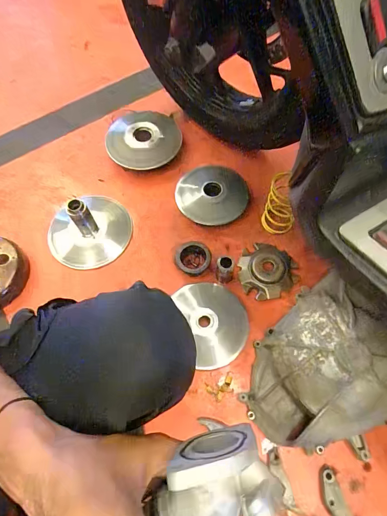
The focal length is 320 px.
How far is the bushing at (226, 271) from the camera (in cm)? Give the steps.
Edges: (225, 256), (225, 283)
True size ≈ 5.1 cm
Size in the image = 283 - 256 = 27 px
Depth = focal length × true size / size in the image = 320 × 5.1 / 27 = 60.4 cm
